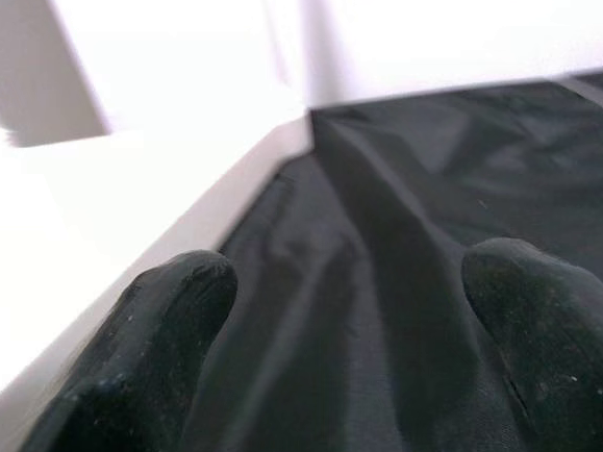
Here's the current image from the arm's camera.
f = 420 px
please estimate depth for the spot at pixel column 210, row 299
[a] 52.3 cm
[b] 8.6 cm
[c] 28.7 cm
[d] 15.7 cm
[b] 8.6 cm
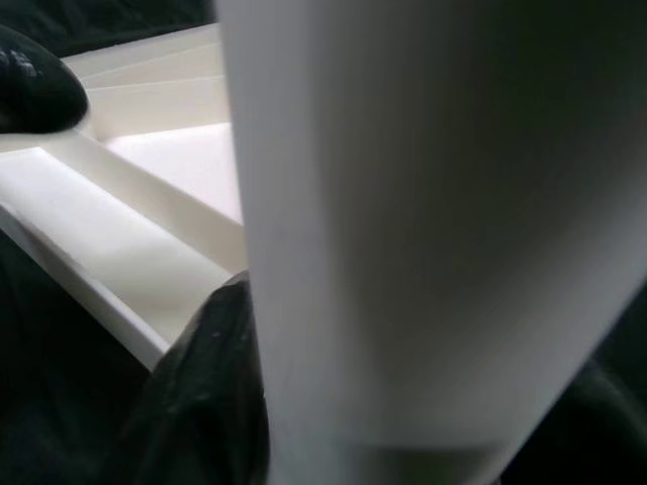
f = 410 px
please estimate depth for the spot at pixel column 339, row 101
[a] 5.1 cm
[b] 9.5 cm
[a] 5.1 cm
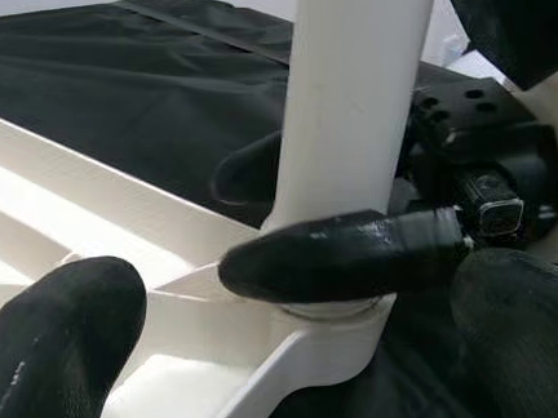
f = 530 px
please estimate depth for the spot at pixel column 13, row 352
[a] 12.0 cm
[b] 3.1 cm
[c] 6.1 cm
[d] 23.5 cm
[c] 6.1 cm
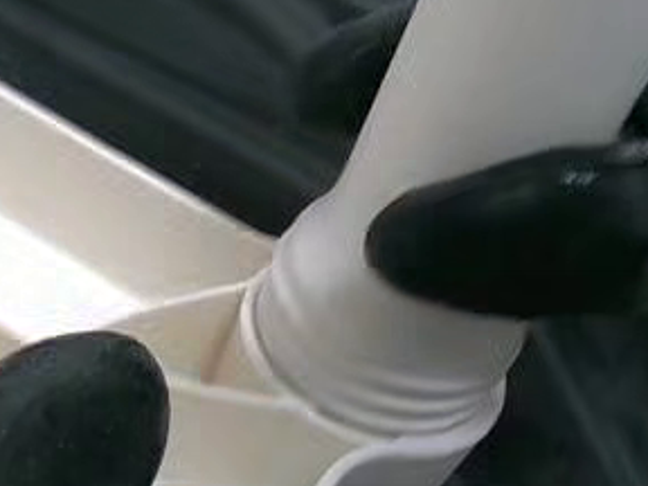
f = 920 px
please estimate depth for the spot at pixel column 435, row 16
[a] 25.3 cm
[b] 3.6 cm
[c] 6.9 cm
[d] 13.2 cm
[d] 13.2 cm
